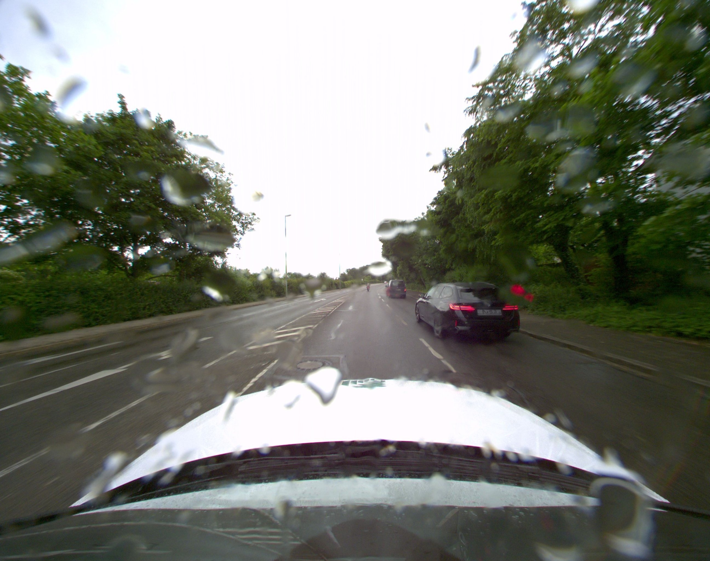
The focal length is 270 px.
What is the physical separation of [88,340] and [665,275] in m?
18.4

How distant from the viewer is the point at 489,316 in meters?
5.96

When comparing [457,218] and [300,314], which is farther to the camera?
[457,218]

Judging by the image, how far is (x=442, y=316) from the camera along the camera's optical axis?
6.71 m

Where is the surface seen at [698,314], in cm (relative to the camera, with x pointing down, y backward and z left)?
(74, -556, -708)

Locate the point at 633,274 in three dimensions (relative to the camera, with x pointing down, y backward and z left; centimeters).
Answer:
(-16, -963, -990)

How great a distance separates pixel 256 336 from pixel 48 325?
8607 mm

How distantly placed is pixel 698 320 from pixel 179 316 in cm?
1937

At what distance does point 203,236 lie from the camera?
17194mm

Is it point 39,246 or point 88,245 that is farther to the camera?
point 88,245

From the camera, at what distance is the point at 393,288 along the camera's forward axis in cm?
2553

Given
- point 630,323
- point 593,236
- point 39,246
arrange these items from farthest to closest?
point 39,246 → point 593,236 → point 630,323

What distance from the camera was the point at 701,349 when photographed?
511cm

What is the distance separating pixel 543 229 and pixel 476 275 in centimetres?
810

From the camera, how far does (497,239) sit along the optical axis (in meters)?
10.2

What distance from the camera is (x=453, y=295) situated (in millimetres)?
6142

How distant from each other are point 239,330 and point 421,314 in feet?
21.1

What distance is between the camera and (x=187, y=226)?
595 inches

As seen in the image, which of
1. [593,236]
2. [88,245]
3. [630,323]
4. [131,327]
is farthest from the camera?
[88,245]

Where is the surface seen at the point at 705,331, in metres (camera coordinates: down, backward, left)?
(1.09, -5.64, -7.33)

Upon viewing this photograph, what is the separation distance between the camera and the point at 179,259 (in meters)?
17.9

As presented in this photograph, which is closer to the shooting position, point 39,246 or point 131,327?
point 131,327

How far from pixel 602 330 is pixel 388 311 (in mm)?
8613
